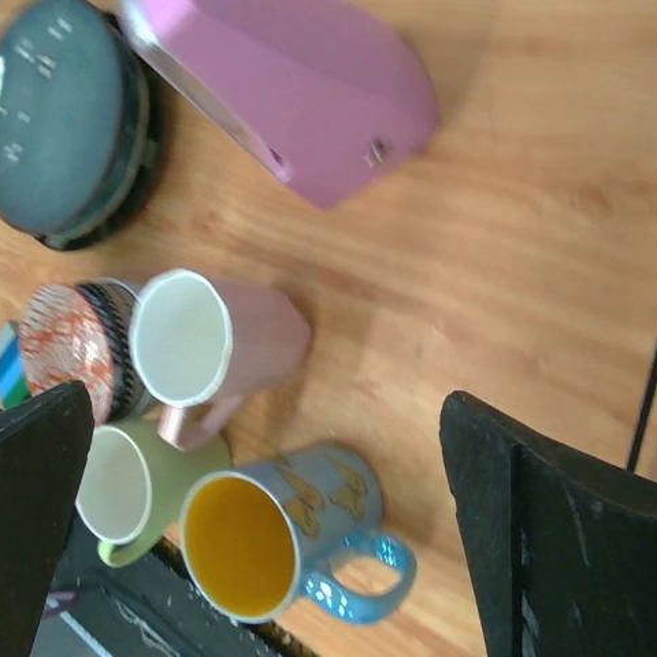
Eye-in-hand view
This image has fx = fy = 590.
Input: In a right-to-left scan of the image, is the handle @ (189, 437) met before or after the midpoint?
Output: after
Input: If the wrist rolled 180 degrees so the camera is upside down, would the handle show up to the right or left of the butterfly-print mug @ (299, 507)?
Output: right
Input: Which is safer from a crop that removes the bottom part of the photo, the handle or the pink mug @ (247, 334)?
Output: the pink mug
